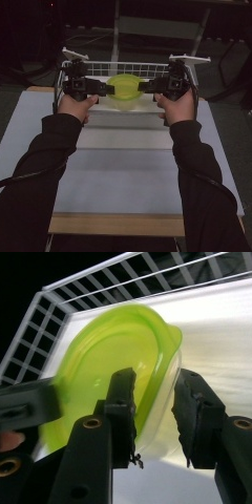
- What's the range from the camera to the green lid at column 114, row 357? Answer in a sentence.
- The depth of the green lid at column 114, row 357 is 16.8 centimetres.
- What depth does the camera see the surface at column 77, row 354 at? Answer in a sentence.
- From where the picture was taken, the surface at column 77, row 354 is about 17.5 centimetres away.
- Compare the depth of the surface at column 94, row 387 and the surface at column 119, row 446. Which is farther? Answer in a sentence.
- When the surface at column 94, row 387 and the surface at column 119, row 446 are compared by camera distance, the farther is the surface at column 94, row 387.
